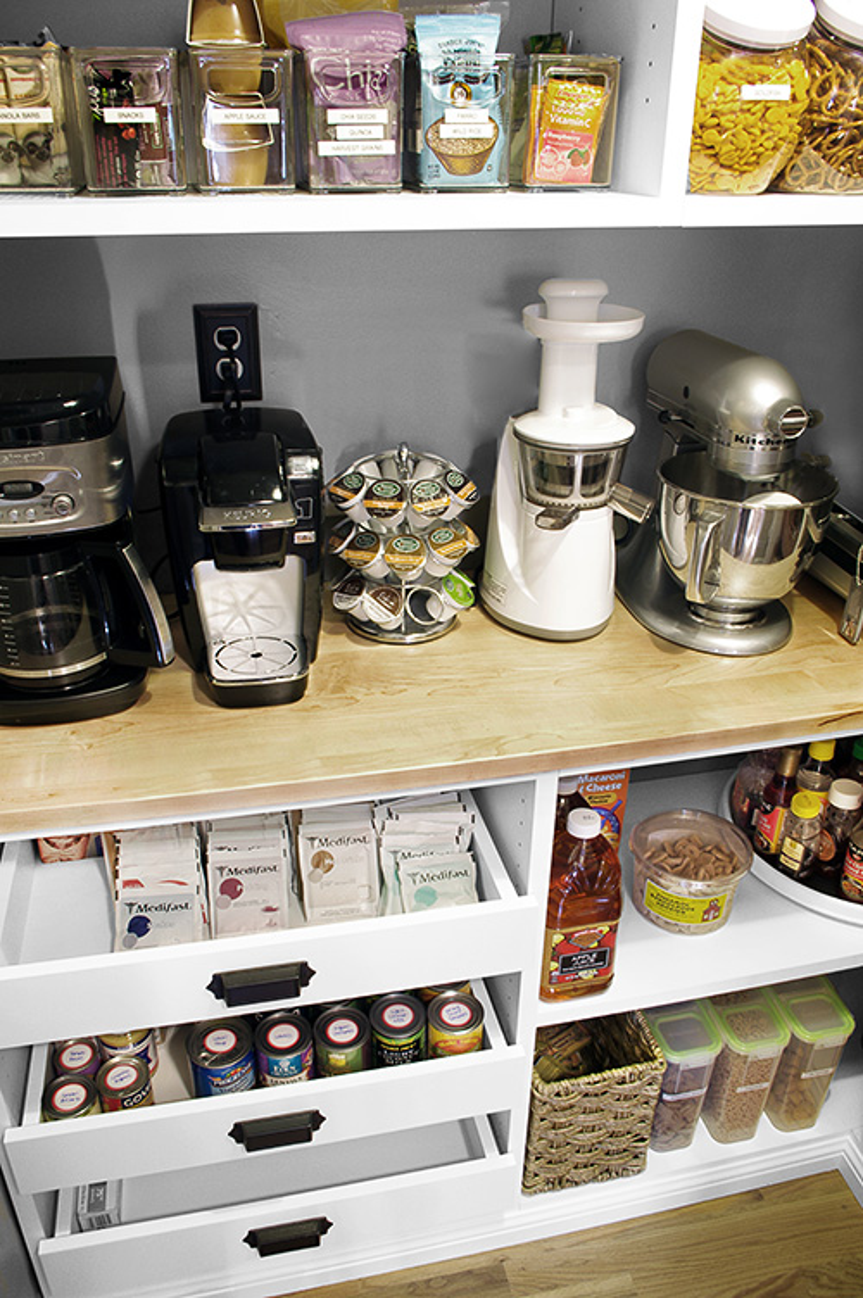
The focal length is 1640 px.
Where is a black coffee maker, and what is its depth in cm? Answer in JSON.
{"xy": [245, 549], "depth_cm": 170.4}
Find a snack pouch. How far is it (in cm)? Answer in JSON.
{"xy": [461, 102], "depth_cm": 167.4}
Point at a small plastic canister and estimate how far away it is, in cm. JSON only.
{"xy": [806, 1050], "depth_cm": 210.7}
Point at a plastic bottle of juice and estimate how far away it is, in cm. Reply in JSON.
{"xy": [580, 910], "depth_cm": 189.6}
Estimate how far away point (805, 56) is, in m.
1.70
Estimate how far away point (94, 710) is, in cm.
176.0
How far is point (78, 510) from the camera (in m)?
1.67
